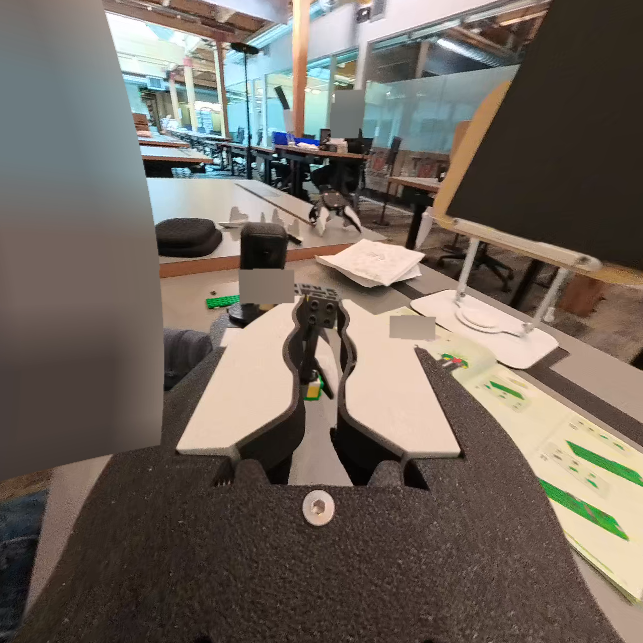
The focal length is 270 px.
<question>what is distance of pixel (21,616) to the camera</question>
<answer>Close to 20 cm.</answer>
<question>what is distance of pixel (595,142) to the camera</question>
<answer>Close to 35 cm.</answer>
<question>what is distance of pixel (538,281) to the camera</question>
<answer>Close to 253 cm.</answer>
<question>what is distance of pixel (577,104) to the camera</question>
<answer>Close to 36 cm.</answer>
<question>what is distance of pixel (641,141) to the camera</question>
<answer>Close to 32 cm.</answer>
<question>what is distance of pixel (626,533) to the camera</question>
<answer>Close to 24 cm.</answer>
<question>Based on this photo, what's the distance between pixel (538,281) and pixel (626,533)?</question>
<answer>About 295 cm apart.</answer>
